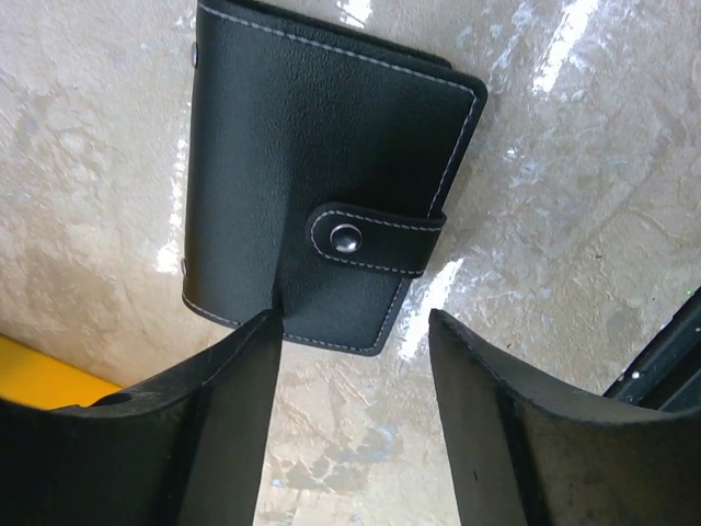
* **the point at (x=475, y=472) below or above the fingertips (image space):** below
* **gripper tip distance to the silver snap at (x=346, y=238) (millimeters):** 34
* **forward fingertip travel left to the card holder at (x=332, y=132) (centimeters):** 2
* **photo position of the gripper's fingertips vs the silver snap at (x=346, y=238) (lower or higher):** lower
